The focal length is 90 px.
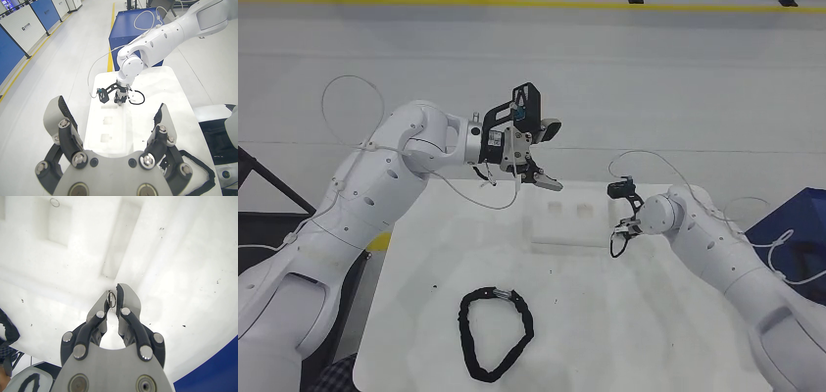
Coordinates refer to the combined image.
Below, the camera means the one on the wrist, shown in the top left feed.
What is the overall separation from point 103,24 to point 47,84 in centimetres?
262.9

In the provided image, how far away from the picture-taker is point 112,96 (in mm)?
614

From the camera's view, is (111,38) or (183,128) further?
(111,38)

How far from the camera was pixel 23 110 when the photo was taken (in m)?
1.446

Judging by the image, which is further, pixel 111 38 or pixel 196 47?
pixel 196 47

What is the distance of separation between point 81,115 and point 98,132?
3.064 ft

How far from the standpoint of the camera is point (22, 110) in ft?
4.751

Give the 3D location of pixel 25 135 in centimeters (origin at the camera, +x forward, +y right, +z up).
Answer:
(118.2, -139.9, -56.1)

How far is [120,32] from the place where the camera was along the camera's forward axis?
65.8cm

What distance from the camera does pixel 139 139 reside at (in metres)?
0.450

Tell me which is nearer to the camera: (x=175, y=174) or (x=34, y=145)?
(x=175, y=174)

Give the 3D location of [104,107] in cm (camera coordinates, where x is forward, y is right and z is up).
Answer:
(54.4, -8.7, -5.6)

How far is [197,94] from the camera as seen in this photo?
48.74 inches

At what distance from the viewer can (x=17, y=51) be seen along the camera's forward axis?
222.5 cm

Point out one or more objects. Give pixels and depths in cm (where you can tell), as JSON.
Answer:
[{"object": "foam block", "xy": [111, 130], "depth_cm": 46.3}, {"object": "chain lock", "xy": [211, 175]}]

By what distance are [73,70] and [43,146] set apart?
143.7 cm

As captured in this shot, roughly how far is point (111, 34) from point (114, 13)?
3.890 metres

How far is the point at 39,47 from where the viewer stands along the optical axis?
9.104 ft
